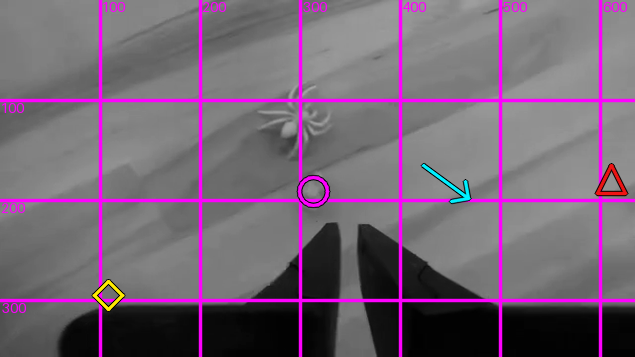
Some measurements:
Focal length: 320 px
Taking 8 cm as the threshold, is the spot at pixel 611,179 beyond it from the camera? yes
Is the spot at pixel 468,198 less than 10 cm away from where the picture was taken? no
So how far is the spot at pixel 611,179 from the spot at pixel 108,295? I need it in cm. 29.1 cm
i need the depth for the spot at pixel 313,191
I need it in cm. 16.0 cm
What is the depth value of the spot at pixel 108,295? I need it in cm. 16.3 cm
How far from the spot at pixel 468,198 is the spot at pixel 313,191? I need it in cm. 8.8 cm
